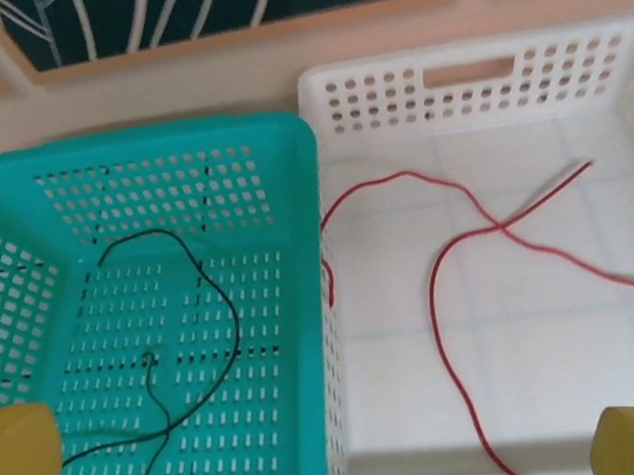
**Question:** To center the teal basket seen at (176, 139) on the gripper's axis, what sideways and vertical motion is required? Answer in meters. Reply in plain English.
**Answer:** Aligning the claw with the teal basket seen at (176, 139) in the tool frame takes 0.099 m to the left and 0.033 m down.

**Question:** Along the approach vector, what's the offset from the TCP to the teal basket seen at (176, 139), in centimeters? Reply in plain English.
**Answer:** Measured along the approach axis, the fingertips are short of the teal basket seen at (176, 139) by 29.0 cm.

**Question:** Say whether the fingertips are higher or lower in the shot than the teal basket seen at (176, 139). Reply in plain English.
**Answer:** In the shot, the fingertips appear lower than the teal basket seen at (176, 139).

